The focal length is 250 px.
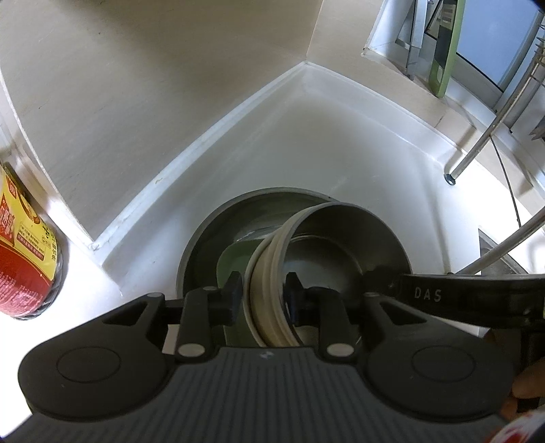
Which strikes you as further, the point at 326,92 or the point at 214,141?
the point at 326,92

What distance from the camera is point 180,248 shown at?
0.239m

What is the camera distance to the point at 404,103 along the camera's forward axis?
0.402 metres

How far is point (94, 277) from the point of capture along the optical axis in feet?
0.660

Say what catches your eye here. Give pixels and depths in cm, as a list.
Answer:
- large grey plate [201, 239]: 21.5 cm
- green board [446, 48]: 28.4 cm
- metal bowl [351, 239]: 19.2 cm
- green plate [233, 259]: 22.8 cm

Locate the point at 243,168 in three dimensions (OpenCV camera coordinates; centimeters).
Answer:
(-3.0, -5.9, 31.3)

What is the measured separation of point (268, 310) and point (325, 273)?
87mm

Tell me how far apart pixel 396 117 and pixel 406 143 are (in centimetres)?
5.6

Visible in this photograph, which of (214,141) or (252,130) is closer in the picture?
(214,141)

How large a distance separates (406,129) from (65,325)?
1.964 feet

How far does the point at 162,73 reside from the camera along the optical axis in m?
0.147

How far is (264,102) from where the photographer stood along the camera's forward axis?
328 millimetres

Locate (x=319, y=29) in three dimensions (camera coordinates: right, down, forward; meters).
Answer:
(0.096, -0.344, 0.368)

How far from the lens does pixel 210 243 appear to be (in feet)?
0.721

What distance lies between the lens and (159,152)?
19.5cm

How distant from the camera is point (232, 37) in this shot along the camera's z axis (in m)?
0.191

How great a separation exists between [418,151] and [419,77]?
0.512 ft

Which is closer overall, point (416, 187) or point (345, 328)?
point (345, 328)
